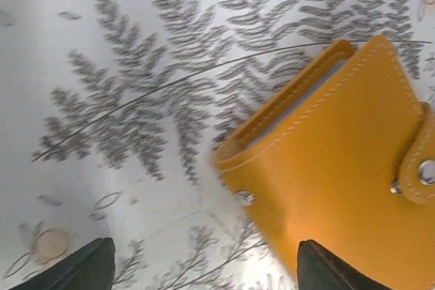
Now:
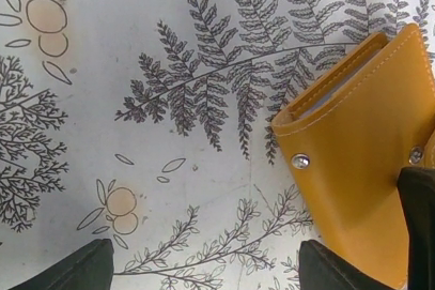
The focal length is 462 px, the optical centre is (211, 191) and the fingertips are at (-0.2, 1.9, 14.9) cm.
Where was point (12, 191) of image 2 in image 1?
out of view
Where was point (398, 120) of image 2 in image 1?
[371, 134]
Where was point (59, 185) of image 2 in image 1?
out of view
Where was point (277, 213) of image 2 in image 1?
[238, 237]
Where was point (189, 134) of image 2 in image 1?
[122, 166]
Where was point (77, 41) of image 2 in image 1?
out of view
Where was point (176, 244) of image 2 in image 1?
[122, 281]
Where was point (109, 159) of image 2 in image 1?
[32, 203]
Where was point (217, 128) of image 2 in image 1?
[155, 156]
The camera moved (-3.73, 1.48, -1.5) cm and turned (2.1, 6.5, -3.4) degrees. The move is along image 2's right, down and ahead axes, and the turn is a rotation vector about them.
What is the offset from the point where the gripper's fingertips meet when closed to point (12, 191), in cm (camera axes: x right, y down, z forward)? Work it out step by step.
Match in image 1: out of view, so can't triangulate
Depth by eye ≈ 13.3 cm
Right of the camera = (x − centre x) × depth / focal length = (12 − 211) × 13.3 / 462 = -5.7 cm
Down from the camera = (y − centre y) × depth / focal length = (191 − 191) × 13.3 / 462 = 0.0 cm
Offset = (right, down, depth) − fingertips = (-5.7, 0.0, 13.3) − (-0.2, 1.9, 14.9) = (-5.5, -1.9, -1.6) cm
Between the fingers? no
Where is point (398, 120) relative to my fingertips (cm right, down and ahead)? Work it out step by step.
Match in image 1: (371, 134)
Lens distortion: small
Corrected for the turn = (371, 134) rotated by (-2.1, -6.5, 3.4) degrees = (316, 160)
Parallax in x = 316 − 398 = -82 px
Pixels from centre = 316 − 211 = 105 px
Depth = (focal length × move right − pixels from centre × move ahead) / parallax = (462 × (-3.73) − 105 × (-1.5)) / (-82) = (-1723.26 − (-157.5)) / (-82) = -1565.76 / (-82) = 19.1 cm
Right of the camera = (x − centre x) × depth / focal length = (398 − 211) × 19.1 / 462 = 7.7 cm
Down from the camera = (y − centre y) × depth / focal length = (120 − 191) × 19.1 / 462 = -2.9 cm
Offset = (right, down, depth) − fingertips = (7.7, -2.9, 19.1) − (-0.2, 1.9, 14.9) = (7.9, -4.8, 4.2) cm
Between the fingers? no
